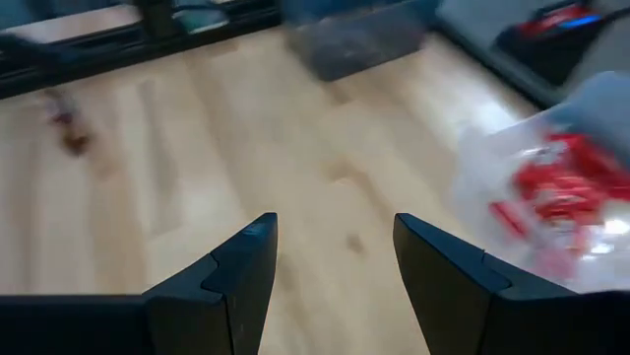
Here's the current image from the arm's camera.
In this picture, how far from the camera is the spot at 318,161, in inches? Tell me briefly.
Answer: 13.2 inches or so.
The spot at 484,172 and the spot at 396,103: distance, in inches? Tell me briefly.
Answer: About 5.1 inches apart.
camera distance: the spot at 586,70 less than the spot at 353,42? True or false?
Answer: False
